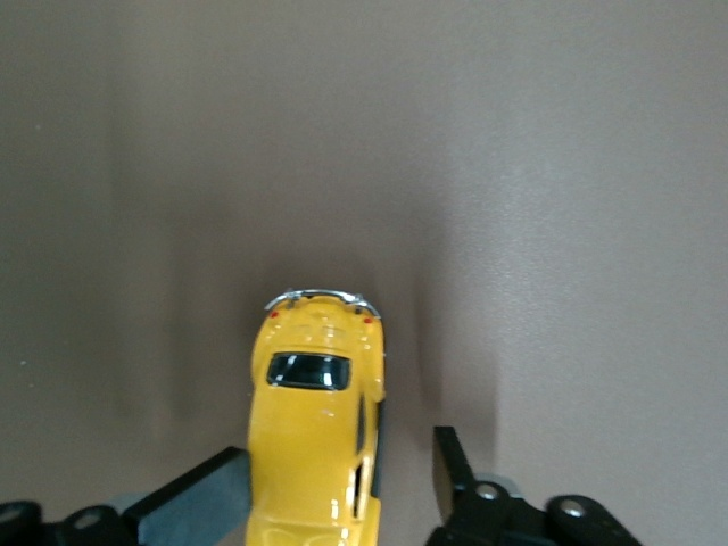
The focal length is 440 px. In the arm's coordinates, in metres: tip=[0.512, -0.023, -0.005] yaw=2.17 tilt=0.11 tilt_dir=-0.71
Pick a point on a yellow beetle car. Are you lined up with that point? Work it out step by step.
Yellow beetle car: pixel (320, 344)
Spot straight below the gripper: (339, 444)
Offset right in the image: about -0.001 m
Offset up in the image: about 0.045 m
Image right, in the arm's axes = (cos(yaw), sin(yaw)) = (cos(2.17), sin(2.17)) = (-0.564, 0.826)
Image up, in the arm's axes = (-sin(yaw), cos(yaw)) = (-0.826, -0.564)
Move = offset right * image right + offset up * image up = -0.001 * (-0.564, 0.826) + 0.045 * (-0.826, -0.564) = (-0.037, -0.026) m
Goal = tip + move = (0.512, -0.023) + (-0.037, -0.026) = (0.475, -0.049) m
Distance to move = sqrt((-0.037)^2 + (-0.026)^2) = 0.045 m
Lined up (within 0.02 m)? 0.045 >= 0.02, so no
